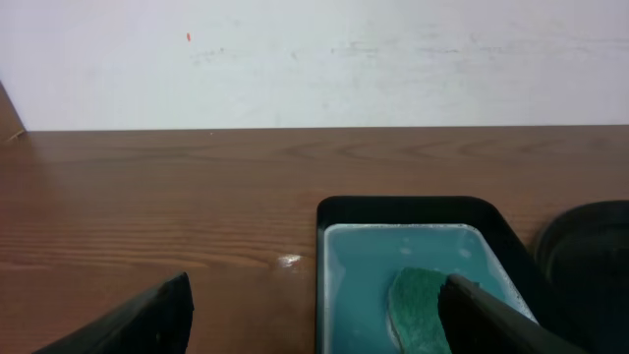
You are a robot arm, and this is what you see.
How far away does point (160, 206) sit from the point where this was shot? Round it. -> About 40 centimetres
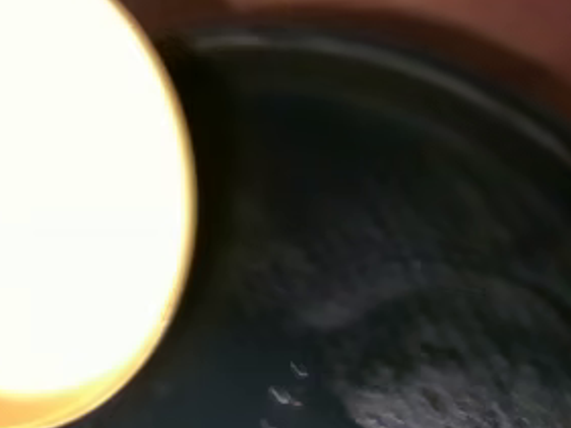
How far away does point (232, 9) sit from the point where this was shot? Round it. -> About 26 centimetres
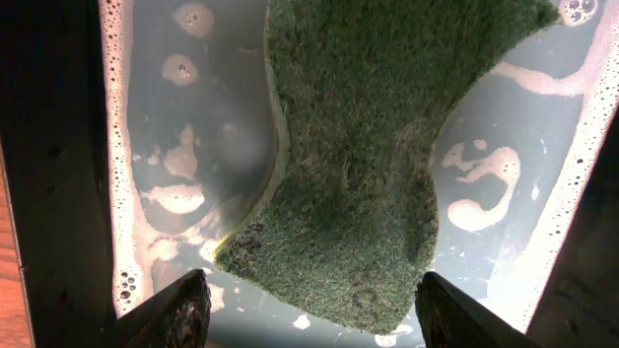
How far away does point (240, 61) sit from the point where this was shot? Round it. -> About 10 centimetres
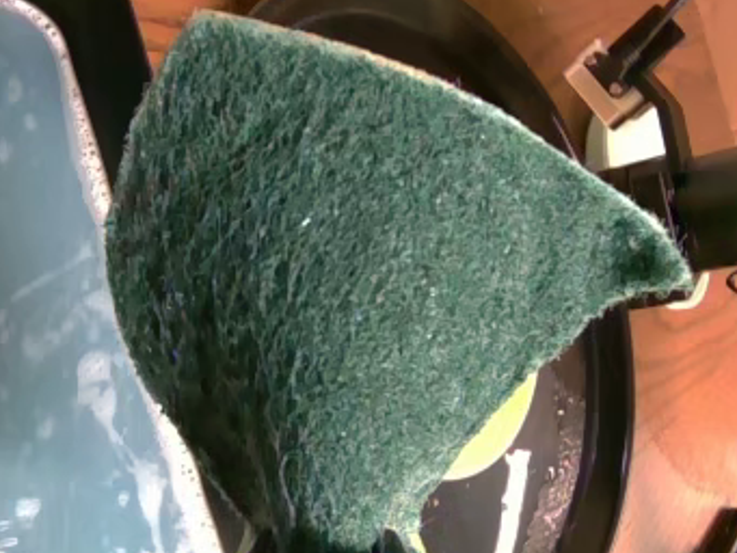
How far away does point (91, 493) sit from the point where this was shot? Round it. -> About 21 centimetres
